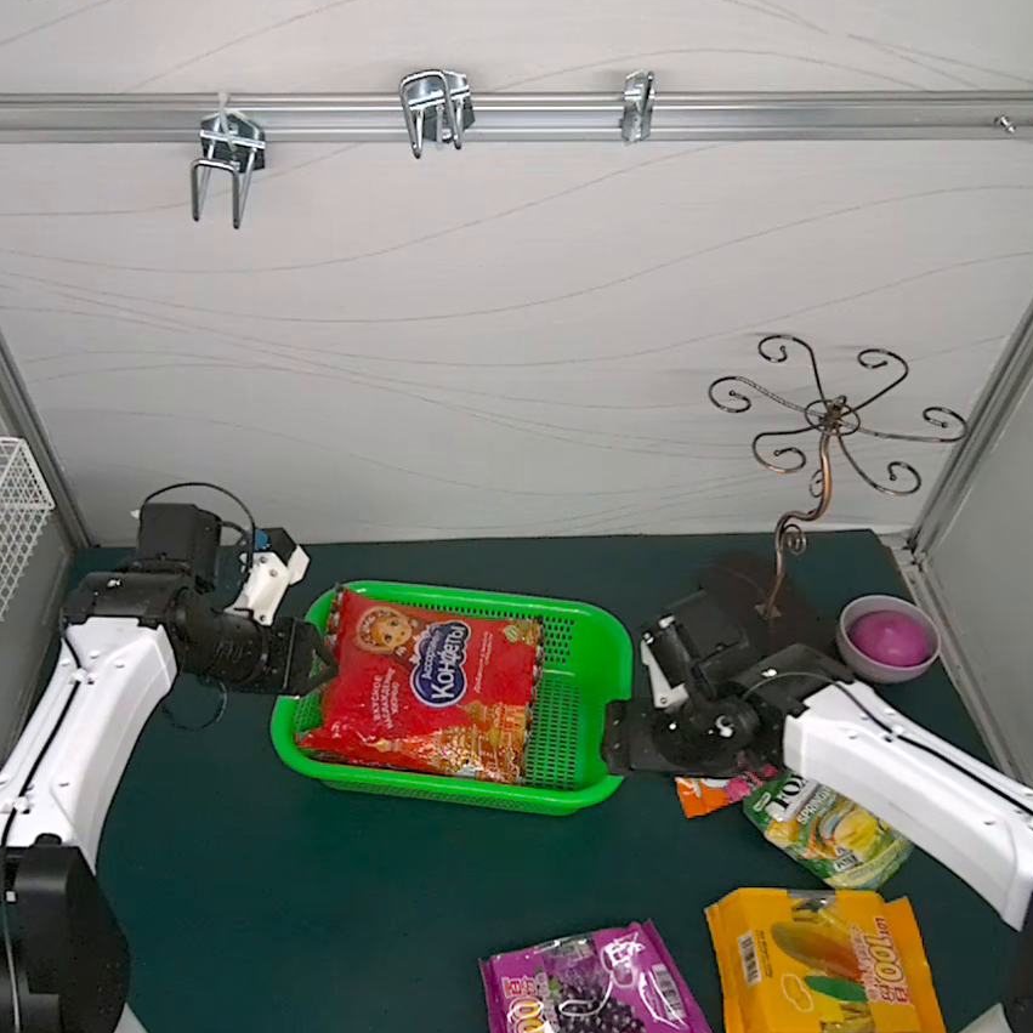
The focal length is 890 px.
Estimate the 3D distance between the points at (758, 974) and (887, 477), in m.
0.476
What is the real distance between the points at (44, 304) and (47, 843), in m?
0.755
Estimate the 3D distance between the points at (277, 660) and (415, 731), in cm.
22.6
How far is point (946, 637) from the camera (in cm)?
117.5
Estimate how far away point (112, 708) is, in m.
0.538
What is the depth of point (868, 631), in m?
1.076
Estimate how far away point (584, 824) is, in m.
0.968
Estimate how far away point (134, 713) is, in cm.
56.3
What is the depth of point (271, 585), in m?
0.789
